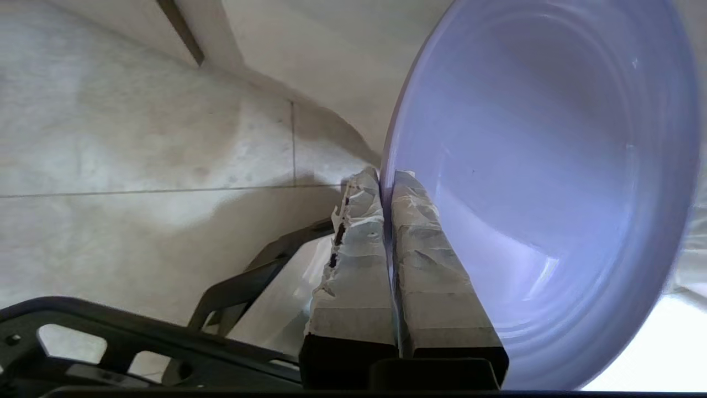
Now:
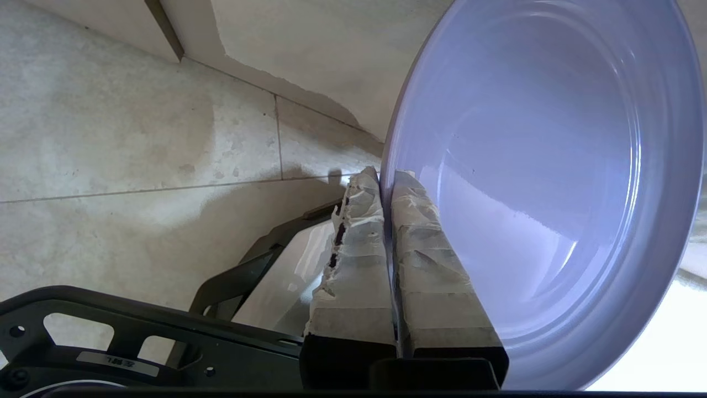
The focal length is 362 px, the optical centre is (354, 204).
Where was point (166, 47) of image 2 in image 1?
[186, 53]
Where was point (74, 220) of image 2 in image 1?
[90, 216]
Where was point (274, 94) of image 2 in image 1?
[291, 101]
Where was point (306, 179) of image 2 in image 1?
[318, 187]
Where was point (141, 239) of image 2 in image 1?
[153, 238]
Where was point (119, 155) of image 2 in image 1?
[137, 155]
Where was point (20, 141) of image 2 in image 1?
[44, 138]
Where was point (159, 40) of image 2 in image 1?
[180, 46]
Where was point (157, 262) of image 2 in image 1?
[167, 262]
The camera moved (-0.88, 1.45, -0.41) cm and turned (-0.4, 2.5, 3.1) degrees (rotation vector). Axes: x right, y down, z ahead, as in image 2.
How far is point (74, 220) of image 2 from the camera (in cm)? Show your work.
Match in image 1: (90, 216)
Lens distortion: small
With the camera's turn undone = (90, 216) rotated by (0.4, -2.5, -3.1) degrees = (66, 229)
Parallax in y = 229 − 220 = 9 px, too small to triangulate
Estimated depth ≈ 57.3 cm
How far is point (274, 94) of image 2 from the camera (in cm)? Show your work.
Match in image 1: (291, 101)
Lens distortion: small
With the camera's turn undone = (291, 101) rotated by (0.4, -2.5, -3.1) degrees = (269, 101)
Parallax in y = 101 − 94 = 7 px, too small to triangulate
Estimated depth ≈ 64.7 cm
